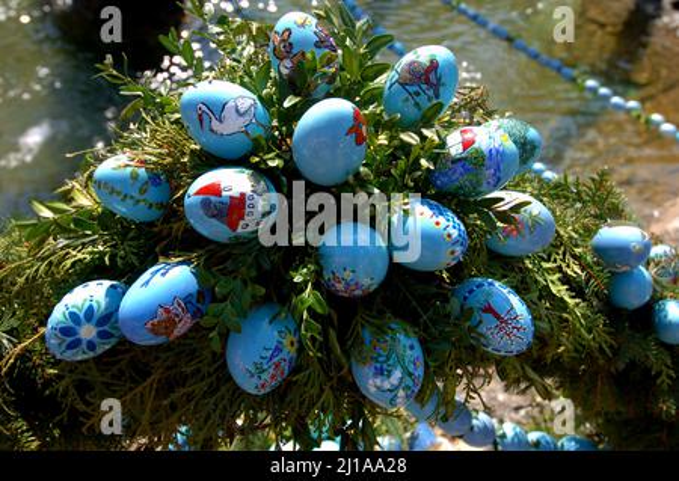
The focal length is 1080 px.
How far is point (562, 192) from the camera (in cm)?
84.8
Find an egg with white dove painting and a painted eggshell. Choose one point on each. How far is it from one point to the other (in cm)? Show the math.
Egg with white dove painting: at (224, 118), depth ≈ 66.6 cm
Painted eggshell: at (230, 204), depth ≈ 65.2 cm
Offset in the image plane ≈ 5.4 cm
Depth offset = 66.6 − 65.2 = 1.4 cm
Distance = √(offset in the image plane² + depth offset²) = √(5.4² + 1.4²) = 5.6 cm
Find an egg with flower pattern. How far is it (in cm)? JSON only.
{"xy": [163, 303], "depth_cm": 66.1}
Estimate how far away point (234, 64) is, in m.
0.727
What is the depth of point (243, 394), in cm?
69.5
